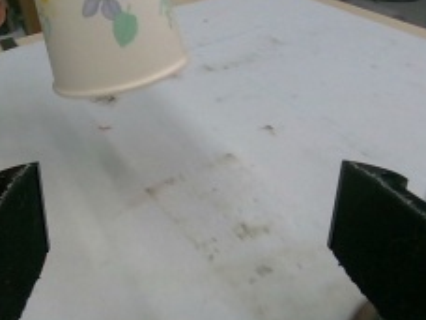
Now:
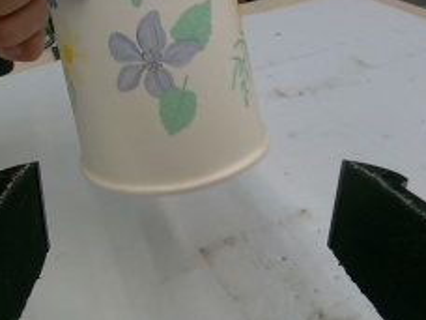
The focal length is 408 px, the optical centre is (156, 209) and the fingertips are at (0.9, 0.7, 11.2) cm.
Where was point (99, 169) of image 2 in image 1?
[71, 84]
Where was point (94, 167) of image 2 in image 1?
[65, 84]
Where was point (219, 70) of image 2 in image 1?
[150, 0]
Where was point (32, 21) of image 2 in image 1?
out of view
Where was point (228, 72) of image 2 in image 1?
[156, 2]
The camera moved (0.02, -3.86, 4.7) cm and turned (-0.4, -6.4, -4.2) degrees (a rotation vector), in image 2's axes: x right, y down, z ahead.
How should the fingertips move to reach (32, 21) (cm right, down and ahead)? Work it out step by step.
Same point in image 1: out of view, so can't triangulate
Depth ≈ 19.9 cm
Right of the camera = (x − centre x) × depth / focal length = (32 − 156) × 19.9 / 408 = -6.0 cm
Down from the camera = (y − centre y) × depth / focal length = (21 − 209) × 19.9 / 408 = -9.2 cm
Offset = (right, down, depth) − fingertips = (-6.0, -9.2, 19.9) − (0.9, 0.7, 11.2) = (-6.9, -9.9, 8.7) cm
Between the fingers? no
